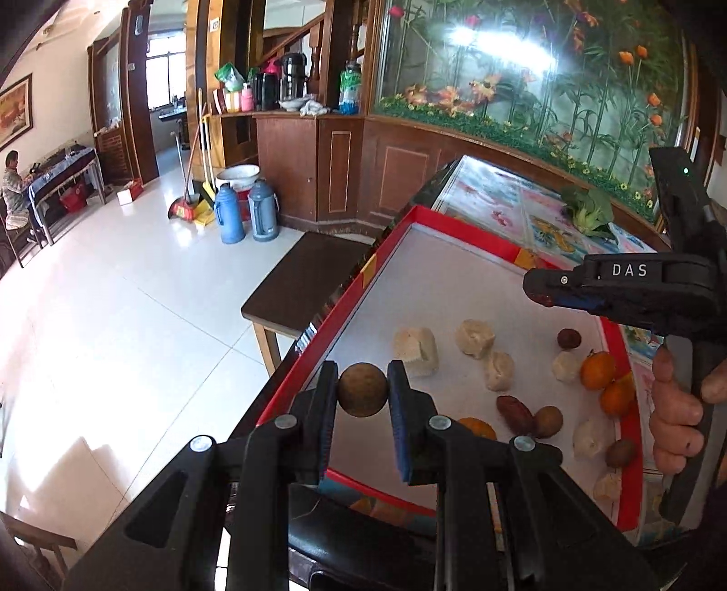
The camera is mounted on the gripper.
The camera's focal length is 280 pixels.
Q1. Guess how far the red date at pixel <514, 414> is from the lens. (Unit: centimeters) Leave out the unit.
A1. 13.6

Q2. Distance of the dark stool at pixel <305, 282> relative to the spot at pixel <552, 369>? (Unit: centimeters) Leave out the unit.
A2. 51.6

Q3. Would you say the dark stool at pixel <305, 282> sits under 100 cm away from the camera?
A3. yes

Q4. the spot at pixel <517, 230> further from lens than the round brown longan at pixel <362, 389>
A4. yes

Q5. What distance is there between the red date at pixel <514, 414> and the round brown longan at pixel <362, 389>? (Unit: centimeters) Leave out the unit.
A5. 10.1

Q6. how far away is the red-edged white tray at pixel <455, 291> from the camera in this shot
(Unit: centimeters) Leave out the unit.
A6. 22.3

